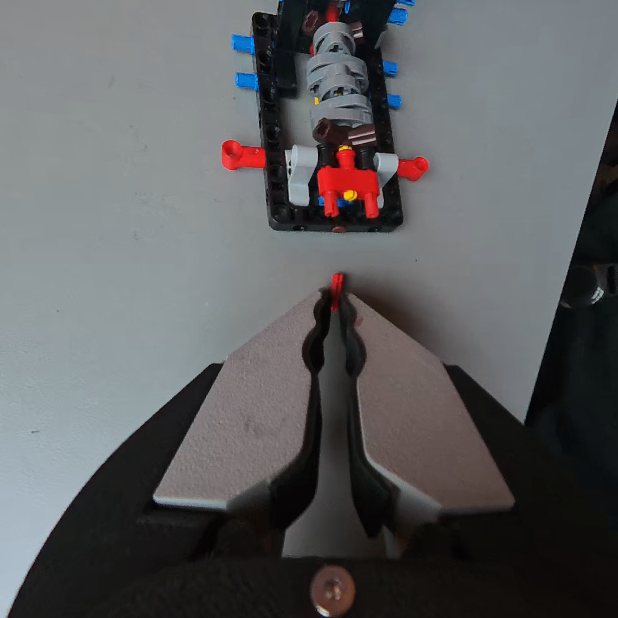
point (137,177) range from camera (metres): 0.145
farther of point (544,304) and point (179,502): point (544,304)
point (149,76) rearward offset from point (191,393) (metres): 0.064
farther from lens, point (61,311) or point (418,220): point (418,220)
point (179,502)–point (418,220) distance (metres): 0.150
